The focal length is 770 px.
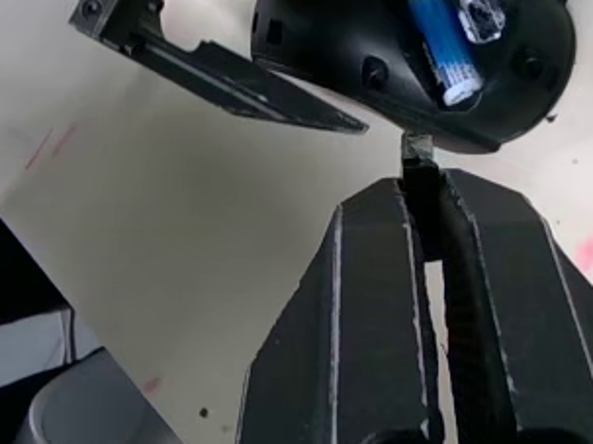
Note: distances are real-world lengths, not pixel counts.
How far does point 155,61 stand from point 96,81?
10.5 centimetres

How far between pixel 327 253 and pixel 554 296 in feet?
0.074

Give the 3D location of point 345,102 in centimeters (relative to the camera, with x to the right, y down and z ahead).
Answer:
(1.6, -3.9, 24.5)

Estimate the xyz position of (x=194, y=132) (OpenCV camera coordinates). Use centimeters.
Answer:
(-3.7, -3.3, 28.0)

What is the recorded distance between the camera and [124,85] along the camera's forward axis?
0.302 metres

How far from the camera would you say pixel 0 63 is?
13.66 inches

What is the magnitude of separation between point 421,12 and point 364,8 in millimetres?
17

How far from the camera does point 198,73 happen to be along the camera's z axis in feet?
0.692

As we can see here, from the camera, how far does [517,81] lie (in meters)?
0.204

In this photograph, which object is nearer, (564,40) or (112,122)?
(564,40)

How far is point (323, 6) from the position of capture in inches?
8.81

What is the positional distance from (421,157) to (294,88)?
117mm

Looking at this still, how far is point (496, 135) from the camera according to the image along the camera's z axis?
213 mm

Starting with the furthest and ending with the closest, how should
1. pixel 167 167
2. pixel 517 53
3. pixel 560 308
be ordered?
pixel 167 167 → pixel 517 53 → pixel 560 308

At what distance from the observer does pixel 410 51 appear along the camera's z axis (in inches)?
8.32

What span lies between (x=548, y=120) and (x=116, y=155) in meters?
0.166

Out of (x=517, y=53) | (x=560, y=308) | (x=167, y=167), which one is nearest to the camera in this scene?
(x=560, y=308)

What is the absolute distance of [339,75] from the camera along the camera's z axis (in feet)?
0.739

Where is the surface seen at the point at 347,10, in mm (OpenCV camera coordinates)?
(15, -62, 219)

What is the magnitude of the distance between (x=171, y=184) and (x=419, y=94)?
11.0 cm

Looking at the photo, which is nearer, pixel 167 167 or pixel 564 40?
pixel 564 40

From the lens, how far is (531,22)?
0.203 meters

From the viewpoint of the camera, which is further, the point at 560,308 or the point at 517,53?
the point at 517,53
